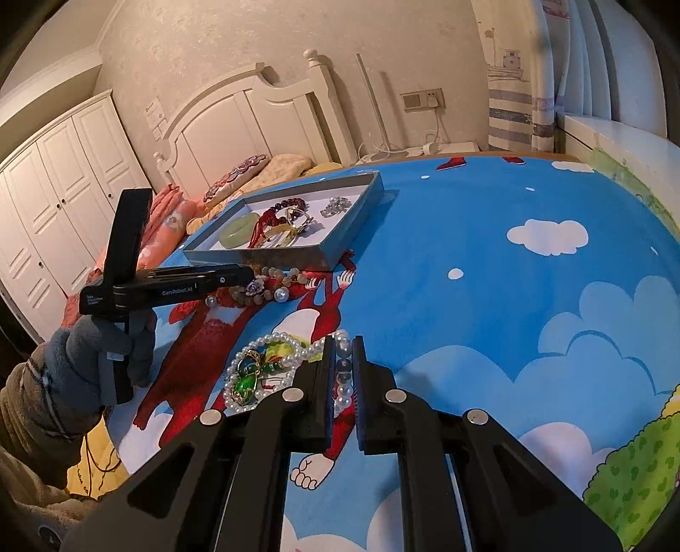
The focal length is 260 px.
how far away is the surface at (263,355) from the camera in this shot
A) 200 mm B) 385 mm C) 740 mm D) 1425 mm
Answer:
A)
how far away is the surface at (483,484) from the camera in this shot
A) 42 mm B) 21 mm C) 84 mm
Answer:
A)
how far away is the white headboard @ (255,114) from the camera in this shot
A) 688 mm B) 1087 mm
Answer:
B)
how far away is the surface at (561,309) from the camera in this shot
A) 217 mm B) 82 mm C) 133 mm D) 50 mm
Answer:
C)
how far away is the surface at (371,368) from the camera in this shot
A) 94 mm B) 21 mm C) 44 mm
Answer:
A)
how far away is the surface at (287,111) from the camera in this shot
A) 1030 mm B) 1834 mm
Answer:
A)
